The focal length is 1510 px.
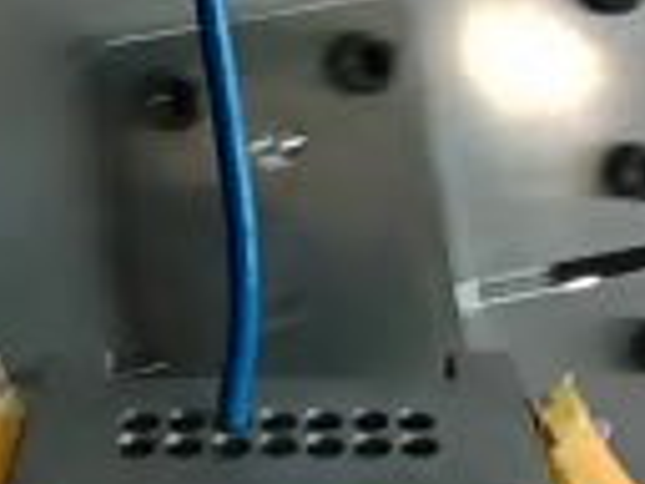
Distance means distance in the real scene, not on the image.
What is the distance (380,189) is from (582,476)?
0.117 metres

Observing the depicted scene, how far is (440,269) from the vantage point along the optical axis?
24.2 centimetres

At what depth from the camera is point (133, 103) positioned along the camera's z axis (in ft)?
0.755

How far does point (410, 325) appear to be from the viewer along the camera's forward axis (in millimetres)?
242

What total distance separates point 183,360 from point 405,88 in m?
0.055

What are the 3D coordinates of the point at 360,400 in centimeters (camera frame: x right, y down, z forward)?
(0.3, 1.3, 12.7)

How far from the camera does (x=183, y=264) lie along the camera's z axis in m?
0.235

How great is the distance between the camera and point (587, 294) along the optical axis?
251mm

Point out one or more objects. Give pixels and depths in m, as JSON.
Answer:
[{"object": "small bolted grey plate", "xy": [350, 219], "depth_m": 0.238}]

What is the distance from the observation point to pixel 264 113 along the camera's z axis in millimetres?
234

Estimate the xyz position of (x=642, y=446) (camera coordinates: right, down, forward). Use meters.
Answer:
(0.053, 0.034, 0.256)

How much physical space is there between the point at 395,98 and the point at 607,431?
6.6cm

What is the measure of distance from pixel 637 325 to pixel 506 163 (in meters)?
0.035

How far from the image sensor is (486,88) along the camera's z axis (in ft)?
0.802

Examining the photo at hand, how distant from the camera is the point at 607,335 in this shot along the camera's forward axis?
253mm
